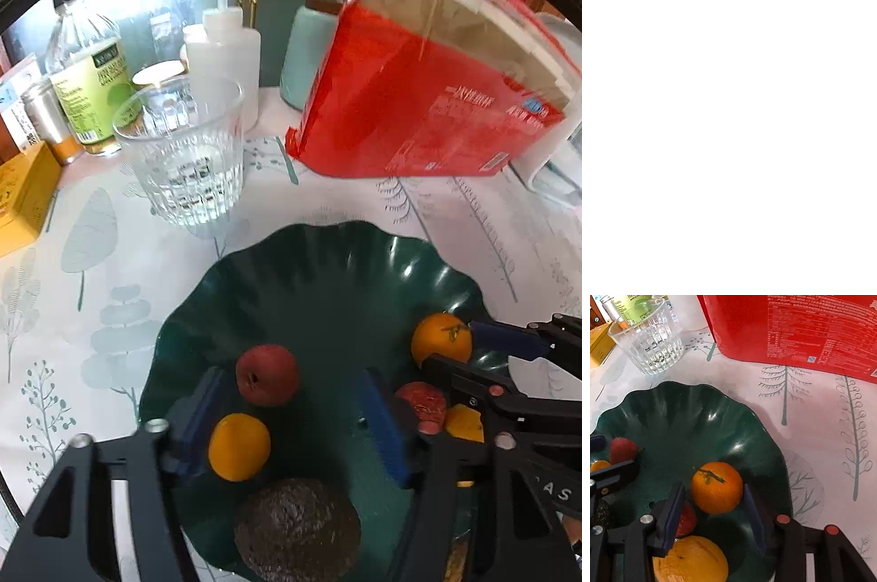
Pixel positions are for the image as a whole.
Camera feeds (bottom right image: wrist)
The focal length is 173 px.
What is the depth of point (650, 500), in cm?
15.3
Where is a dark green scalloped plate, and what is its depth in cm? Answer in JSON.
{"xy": [684, 416], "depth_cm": 16.8}
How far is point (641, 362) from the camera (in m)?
0.201
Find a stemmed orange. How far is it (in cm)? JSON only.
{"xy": [716, 487], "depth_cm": 10.3}
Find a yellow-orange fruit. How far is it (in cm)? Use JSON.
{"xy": [690, 567], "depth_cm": 8.7}
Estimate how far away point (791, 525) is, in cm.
7.1
